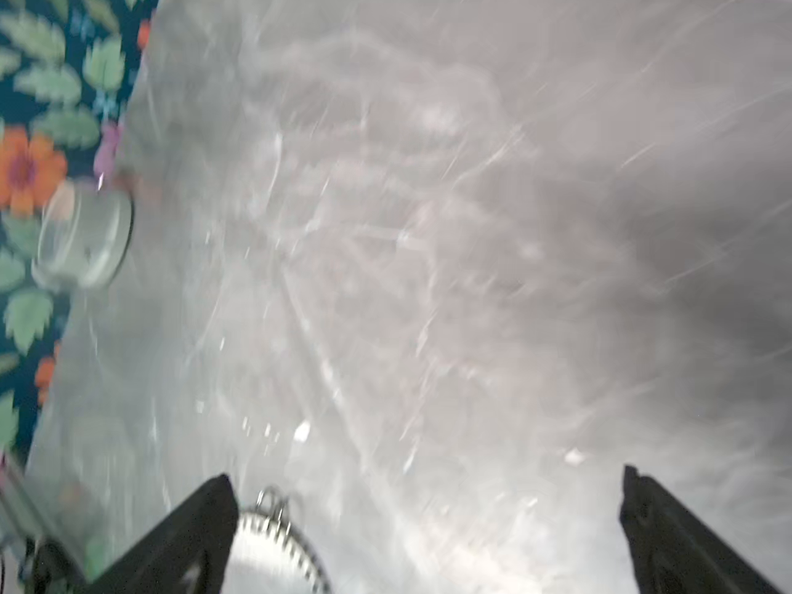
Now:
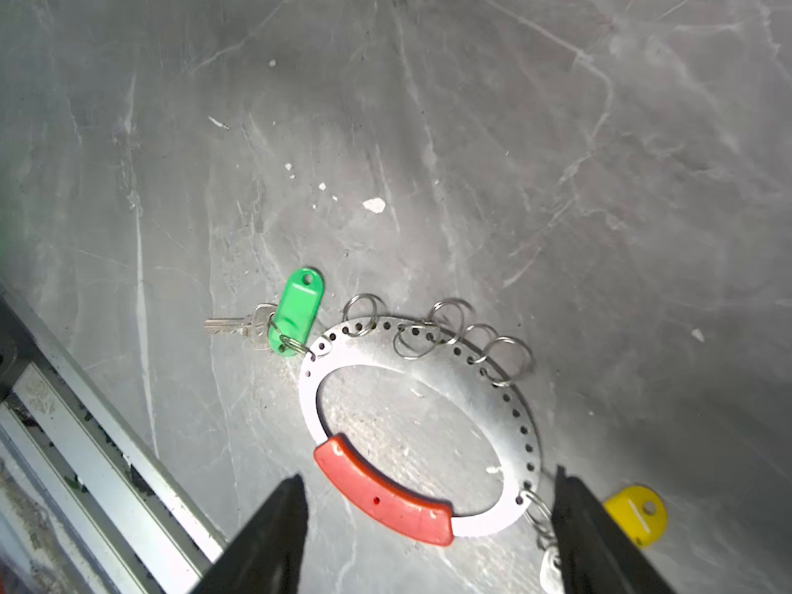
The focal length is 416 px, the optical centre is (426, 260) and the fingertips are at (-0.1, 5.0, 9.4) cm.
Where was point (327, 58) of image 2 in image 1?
[251, 322]
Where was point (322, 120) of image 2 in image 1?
[257, 375]
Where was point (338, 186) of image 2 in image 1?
[277, 425]
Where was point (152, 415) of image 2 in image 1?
out of view
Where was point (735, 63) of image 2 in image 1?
[507, 182]
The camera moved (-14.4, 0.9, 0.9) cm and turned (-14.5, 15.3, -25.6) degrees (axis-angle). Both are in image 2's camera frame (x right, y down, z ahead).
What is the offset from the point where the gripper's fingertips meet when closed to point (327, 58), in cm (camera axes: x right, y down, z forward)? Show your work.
In image 1: (251, 322)
Lens distortion: small
Corrected for the turn = (251, 322) rotated by (14.5, -15.3, 25.6) degrees = (111, 94)
Parallax in x = 111 - 327 = -216 px
Pixels from centre = 111 - 426 = -315 px
Depth = (focal length * move right - pixels from centre * move ahead) / parallax = (416 * (-14.4) - (-315) * 0.9) / (-216) = (-5990.4 - (-283.5)) / (-216) = -5706.9 / (-216) = 26.4 cm
Right of the camera ~ -6.3 cm
Down from the camera ~ -12.1 cm
Offset = (right, down, depth) - fingertips = (-6.3, -12.1, 26.4) - (-0.1, 5.0, 9.4) = (-6.2, -17.1, 17.0) cm
If I closed now, would that point be between the fingertips? no
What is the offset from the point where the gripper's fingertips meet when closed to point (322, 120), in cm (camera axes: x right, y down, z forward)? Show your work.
In image 1: (257, 375)
Lens distortion: small
Corrected for the turn = (257, 375) rotated by (14.5, -15.3, 25.6) degrees = (99, 156)
Parallax in x = 99 - 322 = -223 px
Pixels from centre = 99 - 426 = -327 px
Depth = (focal length * move right - pixels from centre * move ahead) / parallax = (416 * (-14.4) - (-327) * 0.9) / (-223) = (-5990.4 - (-294.3)) / (-223) = -5696.1 / (-223) = 25.5 cm
Right of the camera ~ -6.5 cm
Down from the camera ~ -8.1 cm
Offset = (right, down, depth) - fingertips = (-6.5, -8.1, 25.5) - (-0.1, 5.0, 9.4) = (-6.4, -13.1, 16.1) cm
If I closed now, would that point be between the fingertips? no
